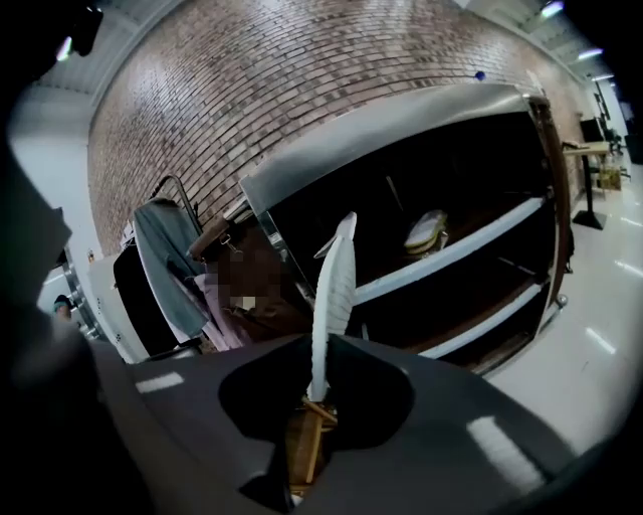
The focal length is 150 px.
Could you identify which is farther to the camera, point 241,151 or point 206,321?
point 241,151

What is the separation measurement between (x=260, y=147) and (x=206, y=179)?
370mm

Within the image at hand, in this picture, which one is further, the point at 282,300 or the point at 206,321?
the point at 206,321

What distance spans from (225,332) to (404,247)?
63.8cm

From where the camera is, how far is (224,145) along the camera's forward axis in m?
0.622

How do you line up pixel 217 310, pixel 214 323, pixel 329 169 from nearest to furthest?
pixel 329 169, pixel 217 310, pixel 214 323

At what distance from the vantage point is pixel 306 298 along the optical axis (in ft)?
0.944

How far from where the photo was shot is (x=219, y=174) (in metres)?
0.670

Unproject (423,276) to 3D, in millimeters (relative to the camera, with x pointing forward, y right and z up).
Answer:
(286, 213, -42)

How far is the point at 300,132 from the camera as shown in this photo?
595 mm

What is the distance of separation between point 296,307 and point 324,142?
1.030 ft

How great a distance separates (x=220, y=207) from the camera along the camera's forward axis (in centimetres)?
72.4

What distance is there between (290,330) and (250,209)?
0.278 m

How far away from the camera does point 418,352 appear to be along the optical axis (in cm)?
37.7

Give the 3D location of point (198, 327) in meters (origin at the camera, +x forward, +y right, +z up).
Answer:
(0.374, -0.392, -0.225)

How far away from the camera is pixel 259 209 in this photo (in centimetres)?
25.0

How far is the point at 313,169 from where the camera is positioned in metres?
0.220

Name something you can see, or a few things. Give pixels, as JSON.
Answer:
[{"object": "slipper", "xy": [334, 303]}]
